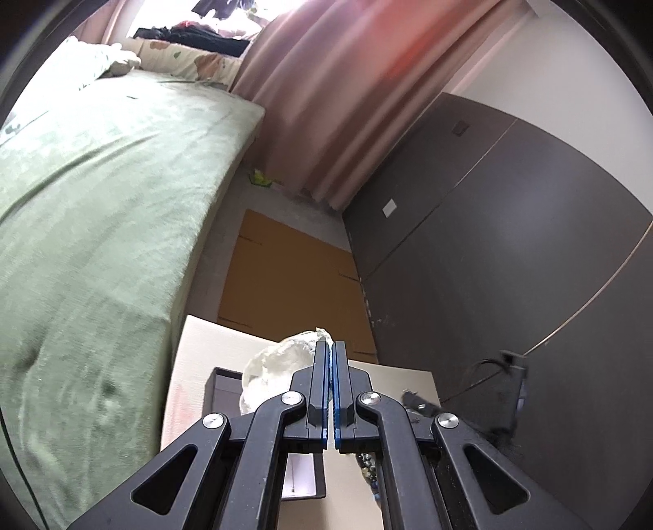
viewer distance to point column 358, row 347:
40 in.
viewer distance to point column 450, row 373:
29 in.
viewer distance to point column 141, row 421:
6 in.
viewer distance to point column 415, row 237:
43 in.
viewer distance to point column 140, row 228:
11 in.
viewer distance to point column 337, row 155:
54 in.
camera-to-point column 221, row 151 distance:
22 in.
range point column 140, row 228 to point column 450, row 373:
36 in.
